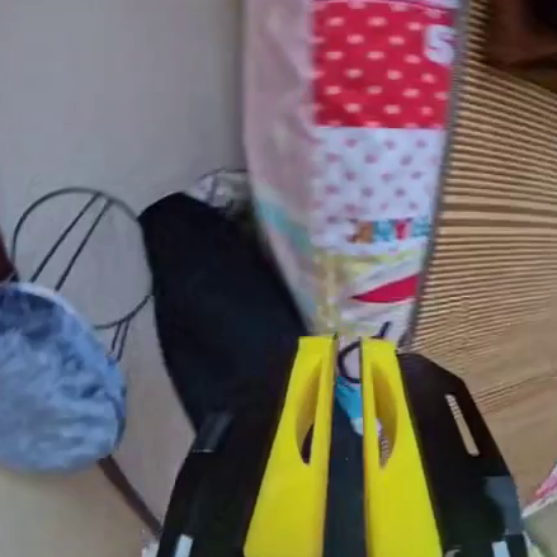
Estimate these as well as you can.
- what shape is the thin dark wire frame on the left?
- a round loop with crossbars
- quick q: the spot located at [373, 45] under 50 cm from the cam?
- Yes
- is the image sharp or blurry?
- It's fairly blurry overall, with soft edges on most of the background.
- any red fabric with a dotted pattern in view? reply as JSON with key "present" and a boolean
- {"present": true}
